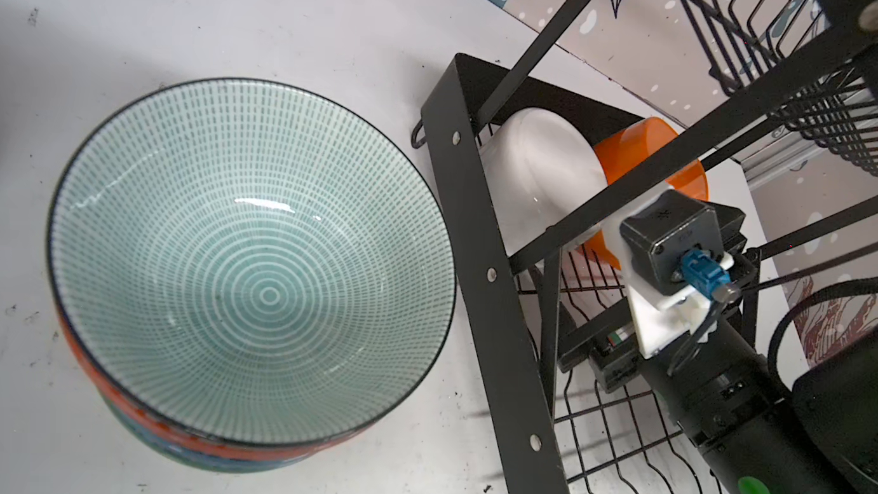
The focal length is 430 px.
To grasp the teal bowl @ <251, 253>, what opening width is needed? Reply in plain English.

The teal bowl @ <251, 253>: about 11.5 cm.

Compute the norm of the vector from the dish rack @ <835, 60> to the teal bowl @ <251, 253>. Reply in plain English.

Best guess: 20.8 cm.

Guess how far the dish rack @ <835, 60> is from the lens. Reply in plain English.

The depth is 13.4 cm.

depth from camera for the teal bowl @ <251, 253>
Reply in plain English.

About 16.7 cm from the camera.

